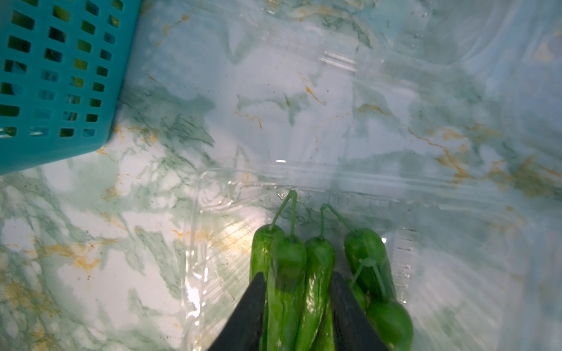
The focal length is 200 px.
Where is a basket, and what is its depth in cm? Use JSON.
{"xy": [65, 40], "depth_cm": 11.3}
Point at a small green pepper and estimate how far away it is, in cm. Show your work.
Pixel: (287, 265)
Edge pixels: (269, 271), (305, 274)
Apparent size = √((305 − 269)² + (274 − 271)²) = 36 px
True size ≈ 2.0 cm
Depth = focal length × true size / apparent size = 200 × 2.0 / 36 = 11.1 cm
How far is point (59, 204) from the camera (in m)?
0.177
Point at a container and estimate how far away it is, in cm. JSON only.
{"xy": [459, 246], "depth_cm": 12.1}
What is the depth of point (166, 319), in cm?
16.2
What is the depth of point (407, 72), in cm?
12.2
